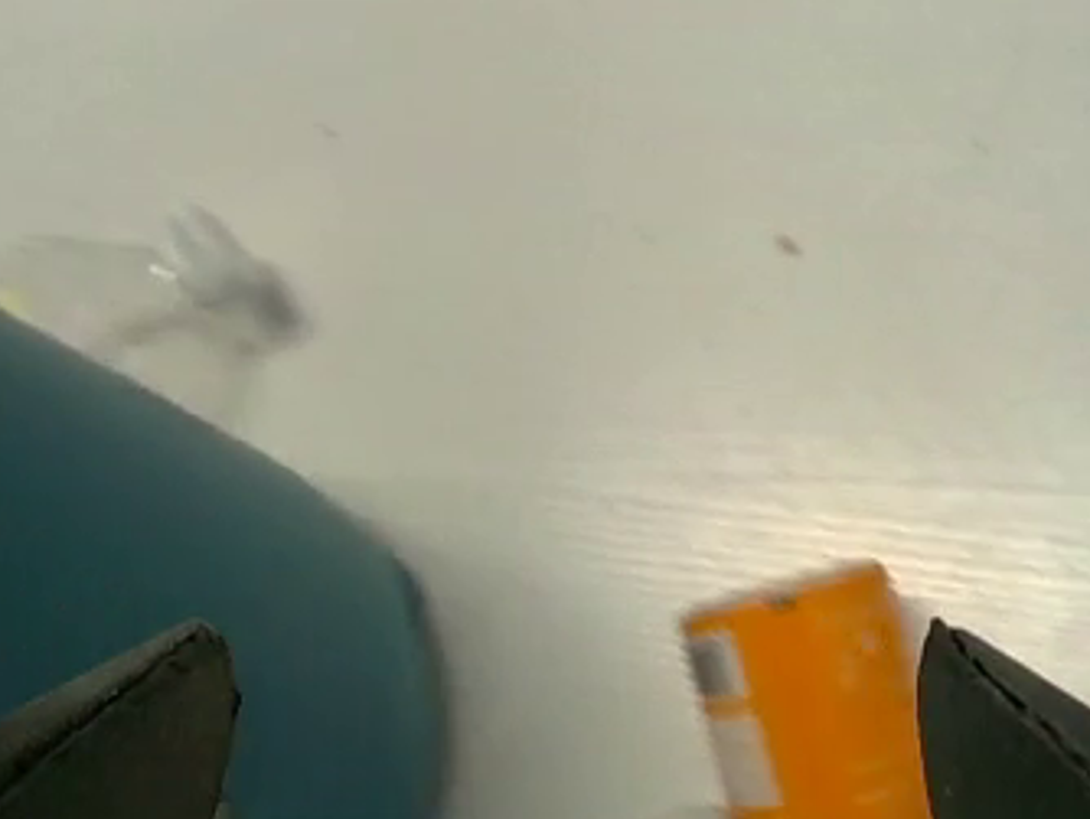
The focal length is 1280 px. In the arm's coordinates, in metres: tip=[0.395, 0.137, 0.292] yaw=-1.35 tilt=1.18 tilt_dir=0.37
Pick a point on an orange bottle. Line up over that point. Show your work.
Orange bottle: pixel (827, 742)
Going straight down, the gripper lands at: (866, 777)
Gap right in the picture ≈ -0.009 m
Gap up in the picture ≈ 0.009 m
Picture right, in the arm's axes = (cos(yaw), sin(yaw)) = (cos(-1.35), sin(-1.35)) = (0.219, -0.976)
Picture up, in the arm's axes = (-sin(yaw), cos(yaw)) = (0.976, 0.219)
Move = gap right × picture right + gap up × picture up = -0.009 × (0.219, -0.976) + 0.009 × (0.976, 0.219) = (0.007, 0.011) m
Target = tip + move = (0.395, 0.137) + (0.007, 0.011) = (0.402, 0.148) m
Distance to move = √(0.007² + 0.011²) = 0.013 m
Already lined up (within 0.02 m)? 0.013 < 0.02, so yes
